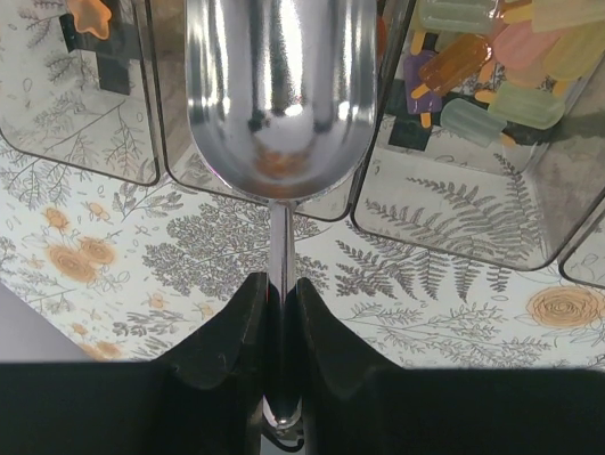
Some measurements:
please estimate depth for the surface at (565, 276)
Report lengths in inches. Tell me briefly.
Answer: Roughly 10 in.
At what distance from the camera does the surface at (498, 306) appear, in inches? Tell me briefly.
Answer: 11 in, roughly.
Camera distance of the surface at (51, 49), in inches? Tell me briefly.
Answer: 9 in.
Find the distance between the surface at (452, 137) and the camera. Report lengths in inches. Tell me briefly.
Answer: Roughly 8 in.
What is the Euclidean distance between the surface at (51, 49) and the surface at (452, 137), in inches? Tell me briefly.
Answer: Just about 8 in.
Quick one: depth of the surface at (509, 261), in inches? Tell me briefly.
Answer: Approximately 10 in.
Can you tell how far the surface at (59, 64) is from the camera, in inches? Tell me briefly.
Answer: I'd say 9 in.
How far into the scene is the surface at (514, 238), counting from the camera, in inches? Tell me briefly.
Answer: I'd estimate 10 in.
